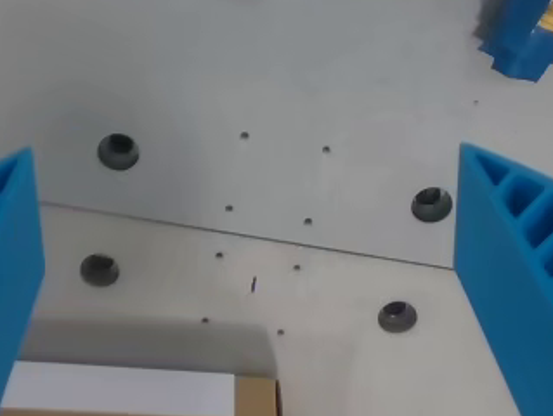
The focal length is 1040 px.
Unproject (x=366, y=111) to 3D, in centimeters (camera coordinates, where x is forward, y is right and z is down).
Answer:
(44.9, 3.9, -4.1)

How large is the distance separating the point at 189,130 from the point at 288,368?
0.134 m

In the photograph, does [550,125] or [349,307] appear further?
[349,307]

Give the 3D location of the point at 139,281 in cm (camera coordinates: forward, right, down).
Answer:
(48.5, -6.3, 3.4)

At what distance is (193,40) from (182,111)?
3.2 centimetres

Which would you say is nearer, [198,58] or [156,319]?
[198,58]

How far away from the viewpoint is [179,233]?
47.3cm

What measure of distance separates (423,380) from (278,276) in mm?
93

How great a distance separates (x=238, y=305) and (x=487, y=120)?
0.143 m

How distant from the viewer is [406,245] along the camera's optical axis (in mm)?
480

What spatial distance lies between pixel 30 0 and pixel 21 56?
2.5 centimetres

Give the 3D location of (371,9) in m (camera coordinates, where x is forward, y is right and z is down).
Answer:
(0.427, 0.039, -0.081)

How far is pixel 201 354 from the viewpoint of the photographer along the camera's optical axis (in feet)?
1.657

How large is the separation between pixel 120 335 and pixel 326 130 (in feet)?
0.466

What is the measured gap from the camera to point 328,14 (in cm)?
42.8

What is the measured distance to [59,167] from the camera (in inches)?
17.99

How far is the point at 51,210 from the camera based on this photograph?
467 millimetres

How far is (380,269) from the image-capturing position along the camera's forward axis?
486 millimetres

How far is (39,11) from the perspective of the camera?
423 millimetres

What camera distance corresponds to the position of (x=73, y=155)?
0.454 metres
